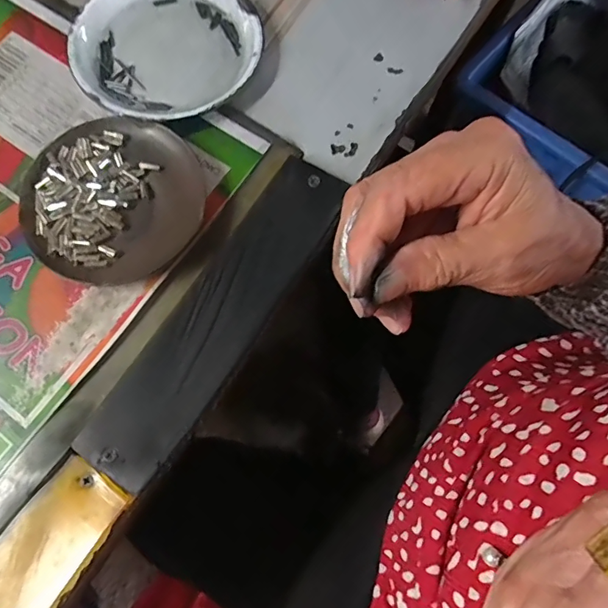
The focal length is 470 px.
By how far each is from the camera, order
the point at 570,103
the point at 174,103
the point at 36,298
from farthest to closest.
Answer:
1. the point at 570,103
2. the point at 174,103
3. the point at 36,298

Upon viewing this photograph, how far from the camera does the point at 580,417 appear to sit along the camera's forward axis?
27.7 centimetres

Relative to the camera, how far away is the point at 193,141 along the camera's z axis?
32.6 cm

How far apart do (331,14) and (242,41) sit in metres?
0.07

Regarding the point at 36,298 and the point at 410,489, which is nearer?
the point at 36,298

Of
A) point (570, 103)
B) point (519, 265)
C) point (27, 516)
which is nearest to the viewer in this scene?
point (519, 265)

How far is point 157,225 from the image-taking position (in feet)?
0.97

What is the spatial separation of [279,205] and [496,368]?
0.23 metres

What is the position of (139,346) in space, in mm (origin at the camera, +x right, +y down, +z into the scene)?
(-100, 26, 278)

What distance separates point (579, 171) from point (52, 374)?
458 millimetres

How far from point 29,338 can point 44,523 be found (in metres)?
0.11

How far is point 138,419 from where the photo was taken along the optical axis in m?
0.26

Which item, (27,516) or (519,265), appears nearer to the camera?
(519,265)

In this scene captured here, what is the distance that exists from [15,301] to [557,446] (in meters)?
0.34

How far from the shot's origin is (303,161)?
12.60 inches

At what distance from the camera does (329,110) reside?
0.34 meters

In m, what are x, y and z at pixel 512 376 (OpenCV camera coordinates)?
(0.163, 0.058, 0.379)

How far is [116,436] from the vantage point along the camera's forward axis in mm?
256

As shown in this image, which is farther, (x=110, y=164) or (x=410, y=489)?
(x=410, y=489)

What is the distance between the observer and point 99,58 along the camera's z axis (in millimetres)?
340

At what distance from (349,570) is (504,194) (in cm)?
46.5

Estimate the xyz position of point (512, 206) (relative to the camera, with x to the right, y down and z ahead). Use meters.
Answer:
(0.079, -0.037, 0.187)

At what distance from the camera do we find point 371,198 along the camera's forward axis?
18.0 cm
